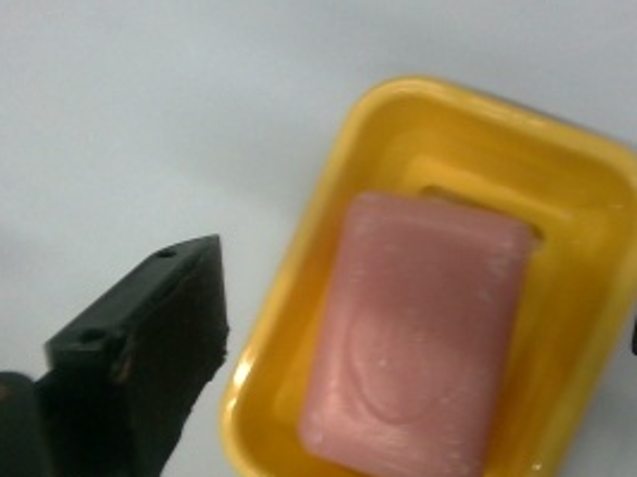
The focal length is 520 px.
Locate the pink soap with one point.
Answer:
(416,337)

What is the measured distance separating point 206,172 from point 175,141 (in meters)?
0.019

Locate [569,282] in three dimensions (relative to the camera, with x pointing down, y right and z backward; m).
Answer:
(0.013, 0.076, -0.149)

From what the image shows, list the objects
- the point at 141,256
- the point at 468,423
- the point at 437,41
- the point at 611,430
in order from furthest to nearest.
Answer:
the point at 141,256 → the point at 437,41 → the point at 611,430 → the point at 468,423

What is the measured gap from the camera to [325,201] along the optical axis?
153 millimetres

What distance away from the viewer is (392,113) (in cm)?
15.3

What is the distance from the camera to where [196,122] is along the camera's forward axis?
209mm

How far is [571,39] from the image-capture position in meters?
0.168

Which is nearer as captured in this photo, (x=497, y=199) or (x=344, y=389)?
(x=344, y=389)

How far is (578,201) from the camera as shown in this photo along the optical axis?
15.0cm

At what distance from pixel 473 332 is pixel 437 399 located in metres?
0.020

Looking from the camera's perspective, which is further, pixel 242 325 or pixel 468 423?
pixel 242 325

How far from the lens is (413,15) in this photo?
186 millimetres

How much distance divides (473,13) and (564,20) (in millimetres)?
31

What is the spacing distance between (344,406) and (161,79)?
0.493ft

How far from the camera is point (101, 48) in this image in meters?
0.226

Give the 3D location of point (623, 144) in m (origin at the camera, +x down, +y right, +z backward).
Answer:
(-0.031, 0.100, -0.160)

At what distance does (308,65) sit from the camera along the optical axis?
19.7 cm
